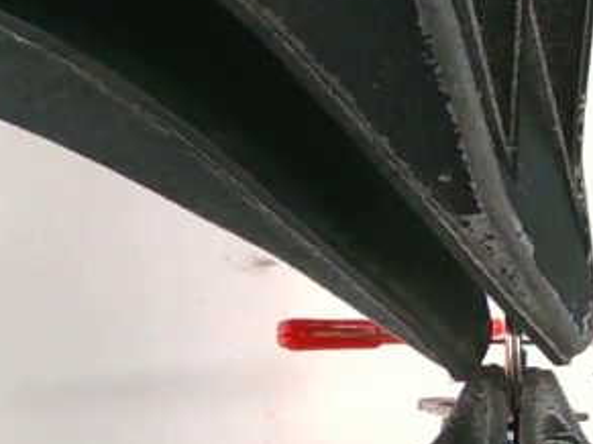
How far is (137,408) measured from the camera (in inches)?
21.80

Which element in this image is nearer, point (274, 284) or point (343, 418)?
point (343, 418)

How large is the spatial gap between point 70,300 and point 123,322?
1.57 inches

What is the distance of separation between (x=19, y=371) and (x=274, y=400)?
17.1 centimetres

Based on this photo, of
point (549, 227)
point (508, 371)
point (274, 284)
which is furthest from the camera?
point (274, 284)

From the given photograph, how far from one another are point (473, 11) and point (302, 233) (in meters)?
0.034

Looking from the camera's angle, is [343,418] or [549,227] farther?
[343,418]

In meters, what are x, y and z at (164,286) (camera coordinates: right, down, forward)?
(-0.075, 0.039, 0.560)

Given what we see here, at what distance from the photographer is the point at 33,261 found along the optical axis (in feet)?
1.977

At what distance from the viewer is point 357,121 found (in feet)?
0.287

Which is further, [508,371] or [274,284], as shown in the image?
[274,284]

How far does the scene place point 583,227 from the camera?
12.2 centimetres

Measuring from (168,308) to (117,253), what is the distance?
0.050 meters

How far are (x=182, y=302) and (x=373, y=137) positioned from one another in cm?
47.2

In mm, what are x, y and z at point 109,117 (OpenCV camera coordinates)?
(-18, -10, 95)

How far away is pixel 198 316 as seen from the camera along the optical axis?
54.7cm

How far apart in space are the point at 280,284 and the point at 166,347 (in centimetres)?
8.1

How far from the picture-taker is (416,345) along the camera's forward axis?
12.6 cm

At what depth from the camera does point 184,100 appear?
9.4cm

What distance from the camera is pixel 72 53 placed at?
86 millimetres

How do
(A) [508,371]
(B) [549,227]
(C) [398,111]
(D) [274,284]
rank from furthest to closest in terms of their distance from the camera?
1. (D) [274,284]
2. (A) [508,371]
3. (B) [549,227]
4. (C) [398,111]

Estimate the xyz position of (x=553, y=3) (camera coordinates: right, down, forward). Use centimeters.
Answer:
(3.4, -3.0, 11.5)

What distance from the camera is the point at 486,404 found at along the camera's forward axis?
4.69 inches
